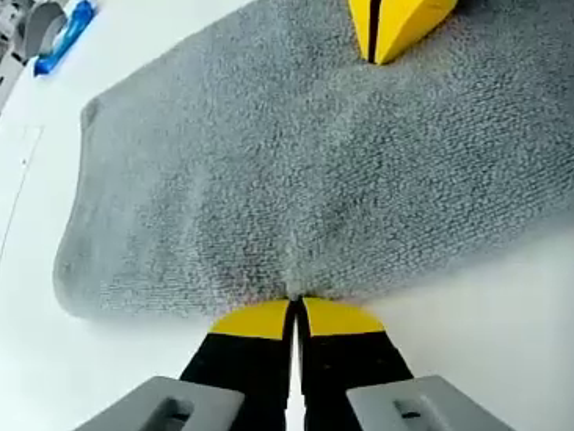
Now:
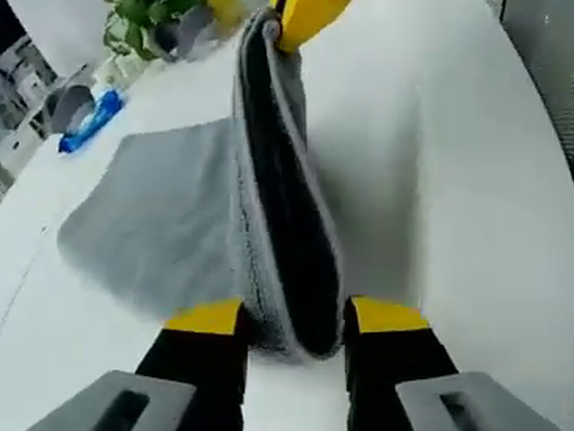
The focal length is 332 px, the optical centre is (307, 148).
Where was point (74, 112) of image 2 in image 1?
[45, 30]
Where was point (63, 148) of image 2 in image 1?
[39, 70]
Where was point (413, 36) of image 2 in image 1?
out of view
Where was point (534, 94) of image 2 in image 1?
out of view
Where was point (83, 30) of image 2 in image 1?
out of view
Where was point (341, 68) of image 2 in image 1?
out of view
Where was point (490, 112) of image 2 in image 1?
out of view
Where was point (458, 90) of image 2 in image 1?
out of view
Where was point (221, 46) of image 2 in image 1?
out of view
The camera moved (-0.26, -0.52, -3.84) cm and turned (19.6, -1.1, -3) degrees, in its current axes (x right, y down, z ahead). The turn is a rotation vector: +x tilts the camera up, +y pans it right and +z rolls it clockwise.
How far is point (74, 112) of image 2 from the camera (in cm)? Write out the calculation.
Match in image 1: (45, 30)
Lens distortion: too large to triangulate
Depth by eye ≈ 53.1 cm
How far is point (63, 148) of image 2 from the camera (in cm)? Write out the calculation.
Match in image 1: (39, 70)
Lens distortion: too large to triangulate
Depth by eye ≈ 54.9 cm
